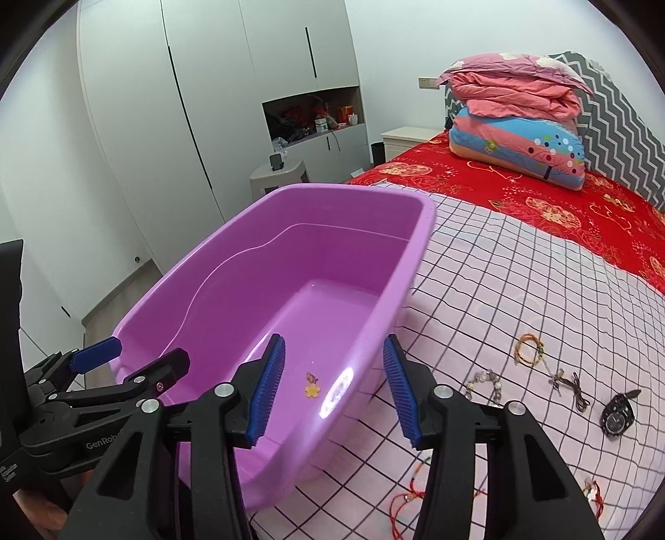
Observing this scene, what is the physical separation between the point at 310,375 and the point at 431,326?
0.195 meters

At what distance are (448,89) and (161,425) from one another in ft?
6.456

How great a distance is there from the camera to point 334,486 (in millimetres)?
226

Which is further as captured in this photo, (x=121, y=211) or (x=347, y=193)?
(x=121, y=211)

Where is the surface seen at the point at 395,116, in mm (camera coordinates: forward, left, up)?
(1813, -530, 1435)

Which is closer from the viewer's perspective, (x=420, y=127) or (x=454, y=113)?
(x=454, y=113)

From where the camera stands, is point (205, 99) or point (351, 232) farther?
point (205, 99)

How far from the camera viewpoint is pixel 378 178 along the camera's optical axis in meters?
0.827

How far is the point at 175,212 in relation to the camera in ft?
4.106

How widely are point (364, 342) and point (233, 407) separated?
0.310 feet

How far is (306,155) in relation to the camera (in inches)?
69.50

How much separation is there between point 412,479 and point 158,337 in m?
0.341

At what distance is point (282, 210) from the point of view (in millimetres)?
388

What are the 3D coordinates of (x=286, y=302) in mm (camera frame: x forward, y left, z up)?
(445, 85, -34)

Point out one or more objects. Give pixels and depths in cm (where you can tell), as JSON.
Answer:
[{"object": "orange bracelet", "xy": [528, 349]}, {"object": "black watch", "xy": [619, 415]}, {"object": "purple plastic tub", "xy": [332, 192], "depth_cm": 35.1}, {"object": "pillow", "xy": [515, 125], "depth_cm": 65.5}, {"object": "beaded bracelet", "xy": [484, 384]}, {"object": "brown cord", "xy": [573, 384]}]

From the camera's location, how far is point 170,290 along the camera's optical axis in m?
0.260

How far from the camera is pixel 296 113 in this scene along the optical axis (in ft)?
5.971

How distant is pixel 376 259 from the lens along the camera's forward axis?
379mm
